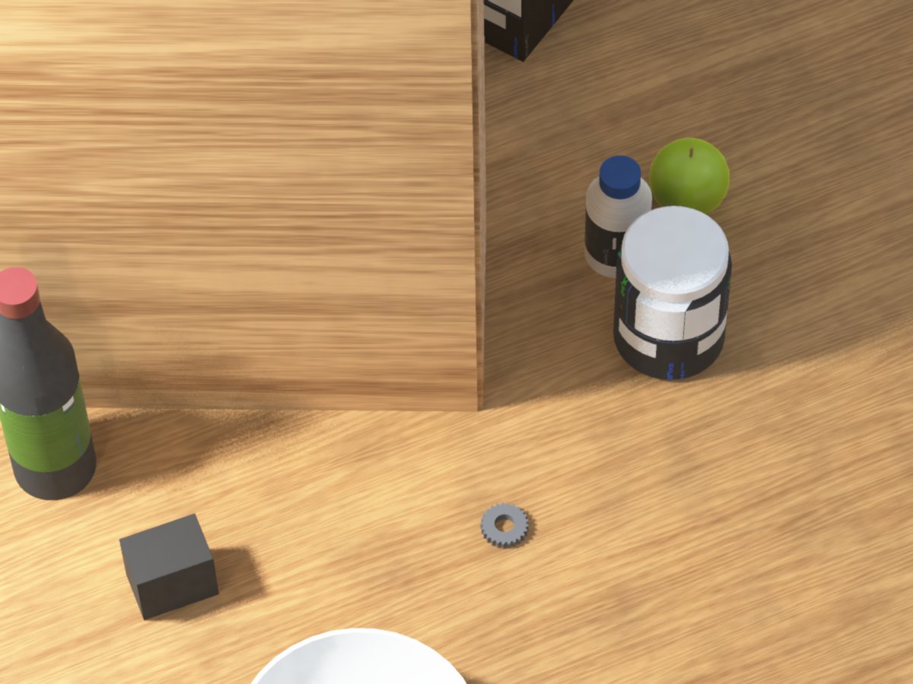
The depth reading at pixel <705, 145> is two hundred forty-seven centimetres.
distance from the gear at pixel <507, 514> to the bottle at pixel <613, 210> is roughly twenty-four centimetres
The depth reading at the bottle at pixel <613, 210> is two hundred forty centimetres.
